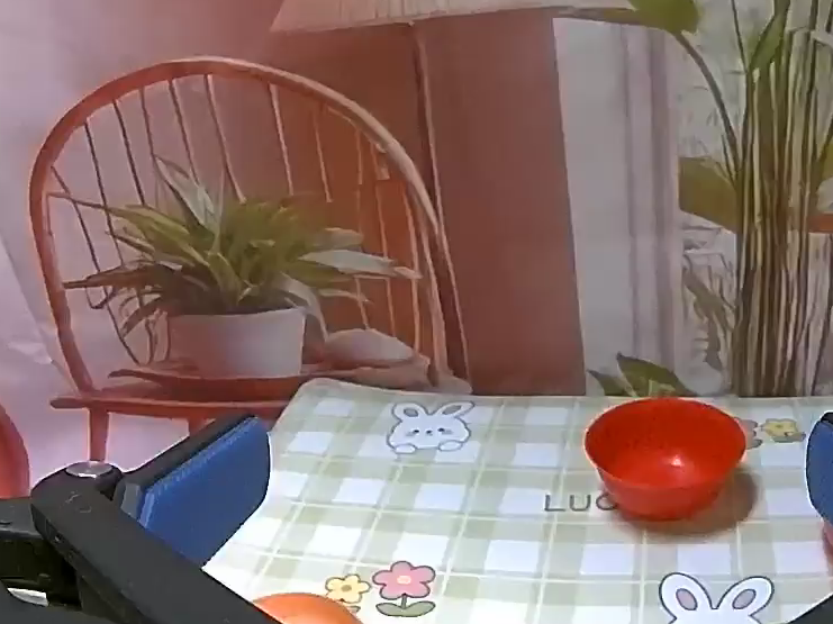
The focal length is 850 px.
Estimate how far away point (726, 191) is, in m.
0.668
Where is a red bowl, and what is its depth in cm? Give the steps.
Pixel: (664, 457)
Edges: (589, 458), (740, 458)
Apparent size = 740 - 589 = 151 px
True size ~ 10.8 cm
Distance from the camera = focal length * true size / apparent size = 850 * 10.8 / 151 = 60.8 cm
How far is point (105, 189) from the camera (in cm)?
69.4
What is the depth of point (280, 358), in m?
0.758
